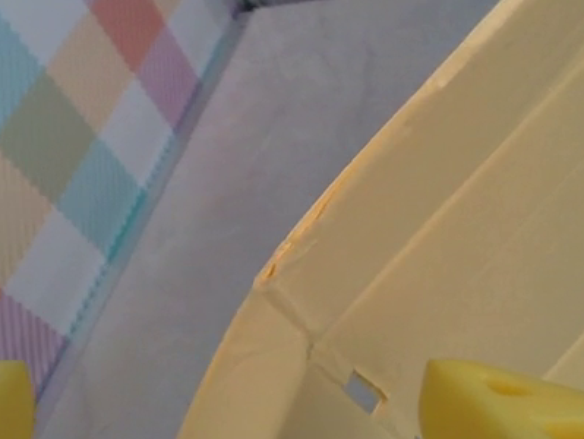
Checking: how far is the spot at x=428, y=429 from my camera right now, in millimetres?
approx. 99 millimetres
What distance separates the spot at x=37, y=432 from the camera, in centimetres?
approx. 46 centimetres
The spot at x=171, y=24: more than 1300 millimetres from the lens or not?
no
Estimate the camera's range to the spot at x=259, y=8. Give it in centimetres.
approx. 74 centimetres
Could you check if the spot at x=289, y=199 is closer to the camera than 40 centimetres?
no
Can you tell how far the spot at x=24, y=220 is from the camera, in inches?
approx. 19 inches
